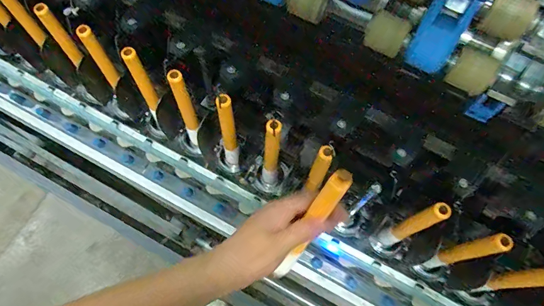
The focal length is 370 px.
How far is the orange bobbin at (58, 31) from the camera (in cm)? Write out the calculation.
Opposite edges: (36, 4), (80, 62)
True span ≈ 10.3 cm
Span in pixels = √((80 − 36)² + (62 − 4)²) = 73 px
Depth = focal length × true span ÷ span in pixels = 370 × 10.3 ÷ 73 = 52.2 cm
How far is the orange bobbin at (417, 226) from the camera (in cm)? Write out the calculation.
Opposite edges: (377, 242), (450, 206)
True span ≈ 10.8 cm
Span in pixels = √((450 − 377)² + (242 − 206)²) = 81 px
Depth = focal length × true span ÷ span in pixels = 370 × 10.8 ÷ 81 = 49.3 cm
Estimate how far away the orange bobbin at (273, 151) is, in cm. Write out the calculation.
Opposite edges: (274, 118), (269, 183)
True span ≈ 9.5 cm
Span in pixels = √((274 − 269)² + (183 − 118)²) = 65 px
Depth = focal length × true span ÷ span in pixels = 370 × 9.5 ÷ 65 = 54.1 cm
